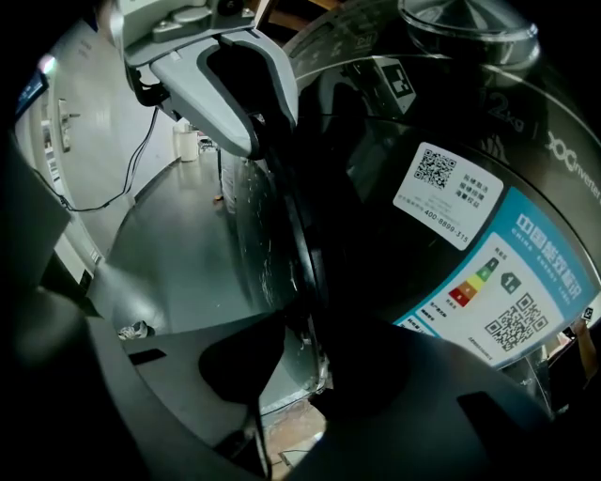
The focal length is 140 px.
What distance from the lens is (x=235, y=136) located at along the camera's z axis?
0.071m

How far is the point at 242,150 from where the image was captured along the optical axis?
0.258 ft

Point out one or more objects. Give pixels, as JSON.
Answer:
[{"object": "blue energy label", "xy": [540, 282]}, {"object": "white QR sticker", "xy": [437, 193]}]

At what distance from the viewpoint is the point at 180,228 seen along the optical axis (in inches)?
35.34

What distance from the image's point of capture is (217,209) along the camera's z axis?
117.0 centimetres

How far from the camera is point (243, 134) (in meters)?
0.073

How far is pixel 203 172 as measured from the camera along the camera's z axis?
2055 millimetres
